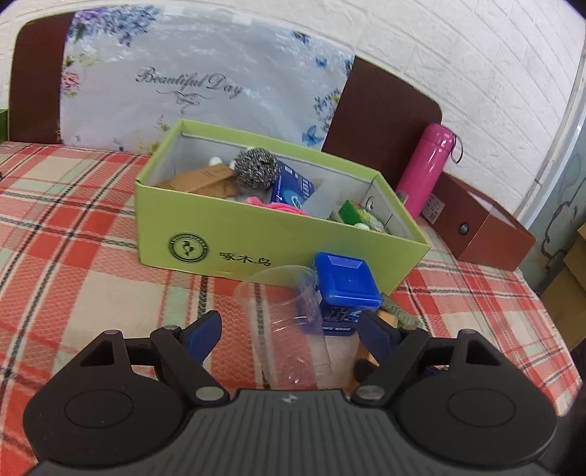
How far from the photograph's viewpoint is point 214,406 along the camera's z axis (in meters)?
0.056

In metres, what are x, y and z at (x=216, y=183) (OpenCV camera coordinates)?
(-0.069, -0.060, 0.247)

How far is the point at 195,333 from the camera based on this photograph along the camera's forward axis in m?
0.106

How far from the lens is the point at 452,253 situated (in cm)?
45.1

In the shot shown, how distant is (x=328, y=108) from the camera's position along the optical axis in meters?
0.401

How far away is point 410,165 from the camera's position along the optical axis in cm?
44.7

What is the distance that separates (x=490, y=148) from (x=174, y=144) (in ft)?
2.204

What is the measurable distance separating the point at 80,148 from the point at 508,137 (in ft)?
3.058

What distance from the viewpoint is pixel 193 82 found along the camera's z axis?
0.343 metres

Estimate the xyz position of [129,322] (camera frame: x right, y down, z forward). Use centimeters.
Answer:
(-12.5, 5.8, 18.2)

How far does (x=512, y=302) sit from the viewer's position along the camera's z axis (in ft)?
1.366

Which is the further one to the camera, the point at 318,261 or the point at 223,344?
the point at 318,261

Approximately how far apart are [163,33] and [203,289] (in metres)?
0.376

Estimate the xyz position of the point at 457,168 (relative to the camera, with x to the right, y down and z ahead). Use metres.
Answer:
(0.393, -0.185, 0.529)

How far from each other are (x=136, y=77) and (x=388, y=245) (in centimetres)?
42.9

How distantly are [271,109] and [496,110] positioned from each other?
52.2cm

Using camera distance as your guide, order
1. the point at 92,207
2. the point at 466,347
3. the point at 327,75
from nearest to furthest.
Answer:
1. the point at 466,347
2. the point at 92,207
3. the point at 327,75

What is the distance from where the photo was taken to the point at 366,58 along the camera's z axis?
0.368 meters

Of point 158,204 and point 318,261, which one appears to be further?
point 318,261

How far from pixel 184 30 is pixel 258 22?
111mm

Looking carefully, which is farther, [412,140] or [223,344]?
[412,140]

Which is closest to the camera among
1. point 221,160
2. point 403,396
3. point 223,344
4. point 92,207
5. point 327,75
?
point 403,396

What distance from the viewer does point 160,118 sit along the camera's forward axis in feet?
1.209
